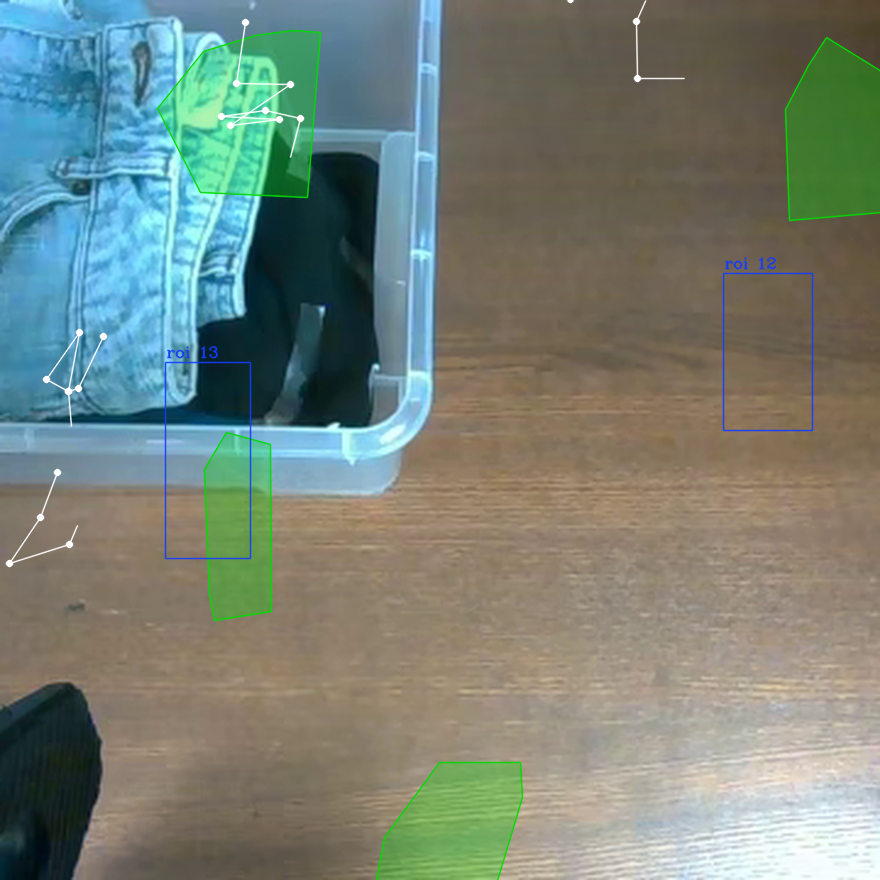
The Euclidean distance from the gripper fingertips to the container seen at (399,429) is 0.221 m.
